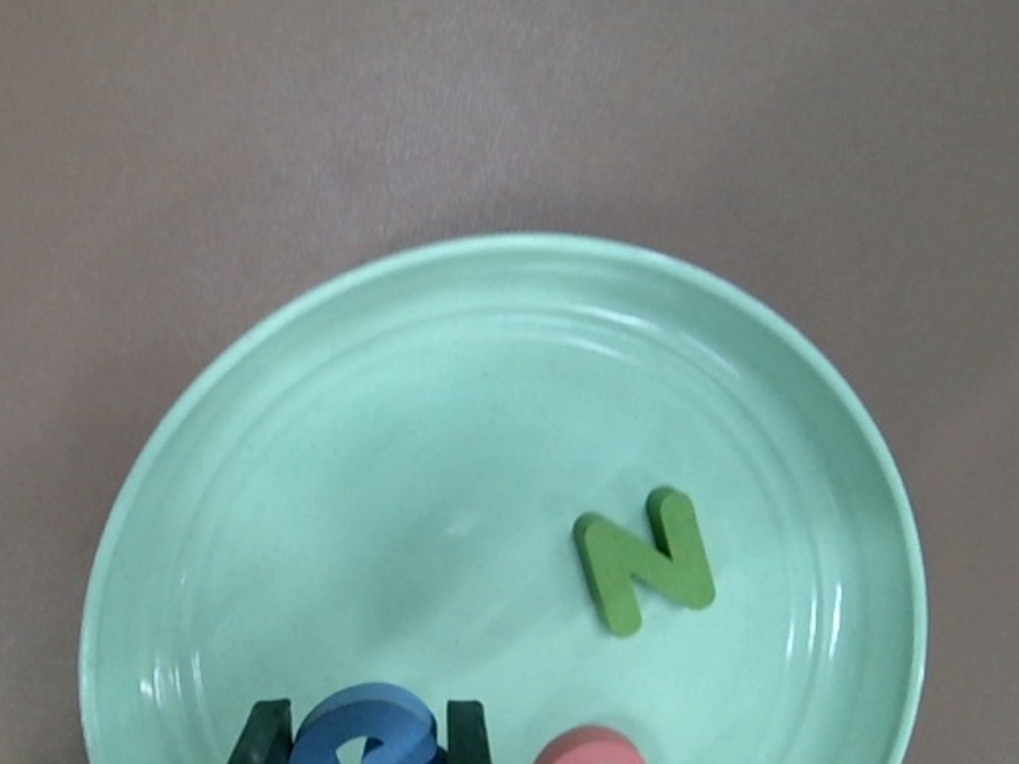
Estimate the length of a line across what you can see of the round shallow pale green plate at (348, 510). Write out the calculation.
Real size ~ 18.6 cm
Edges: (116, 508), (923, 593)
Size in the image = sqrt((923 - 116)**2 + (593 - 508)**2) = 811 px
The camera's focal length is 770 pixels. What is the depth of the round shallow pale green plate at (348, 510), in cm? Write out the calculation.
Depth = focal length * real size / size in the image = 770 * 18.6 / 811 = 17.7 cm
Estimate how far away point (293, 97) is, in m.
0.178
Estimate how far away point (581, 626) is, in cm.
20.0
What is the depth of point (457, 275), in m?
0.167
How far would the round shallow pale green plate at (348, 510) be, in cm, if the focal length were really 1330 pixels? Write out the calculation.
Depth = focal length * real size / size in the image = 1330 * 18.6 / 811 = 30.5 cm
